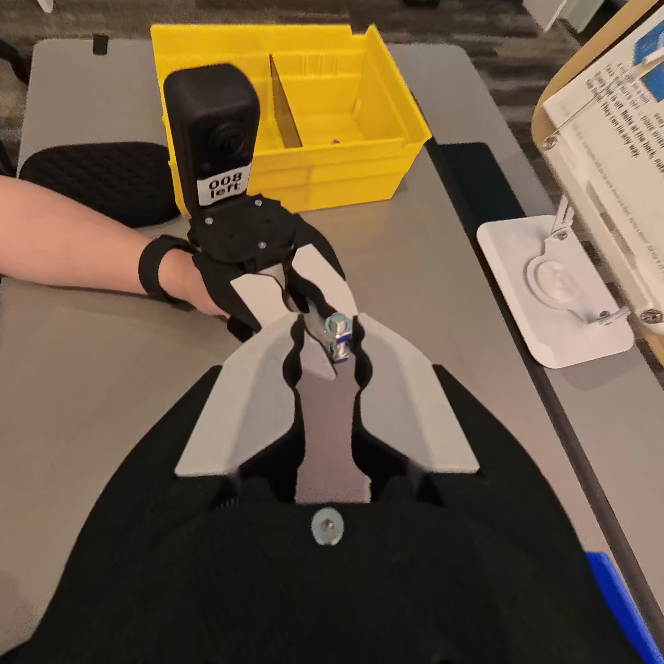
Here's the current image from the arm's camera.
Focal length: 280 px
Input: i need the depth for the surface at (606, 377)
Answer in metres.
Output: 0.360m
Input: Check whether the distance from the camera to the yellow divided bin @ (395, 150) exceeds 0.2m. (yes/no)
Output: yes
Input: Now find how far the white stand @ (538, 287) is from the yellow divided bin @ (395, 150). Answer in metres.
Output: 0.266m
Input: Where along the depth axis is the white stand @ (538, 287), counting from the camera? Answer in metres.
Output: 0.385m
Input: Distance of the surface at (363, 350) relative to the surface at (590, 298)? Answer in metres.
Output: 0.459m
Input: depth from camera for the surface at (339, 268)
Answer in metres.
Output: 0.207m
